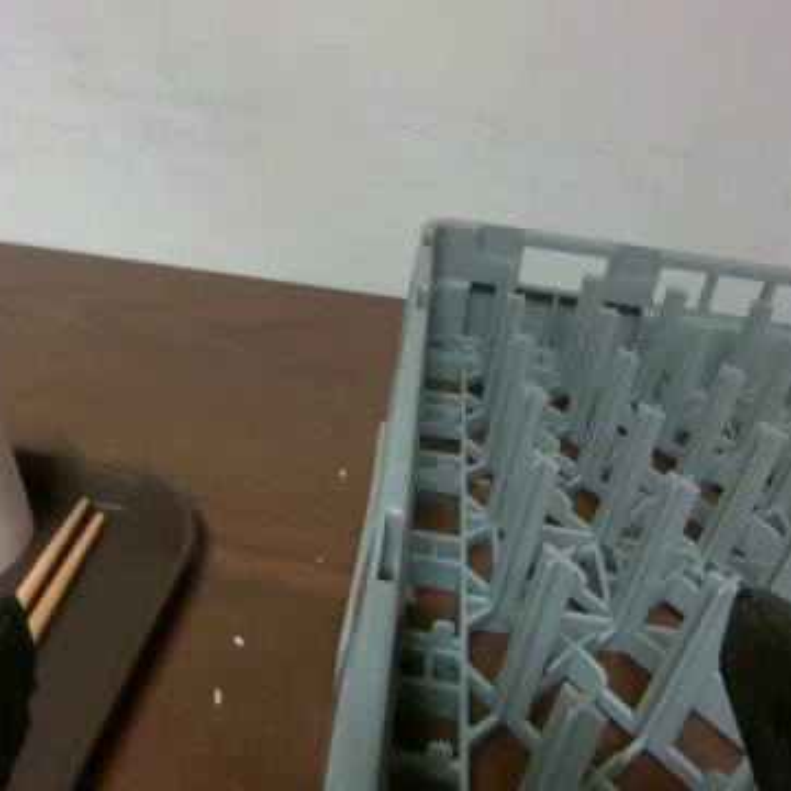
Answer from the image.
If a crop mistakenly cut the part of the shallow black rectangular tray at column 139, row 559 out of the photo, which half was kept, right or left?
right
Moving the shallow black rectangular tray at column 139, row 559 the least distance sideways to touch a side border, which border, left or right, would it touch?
left
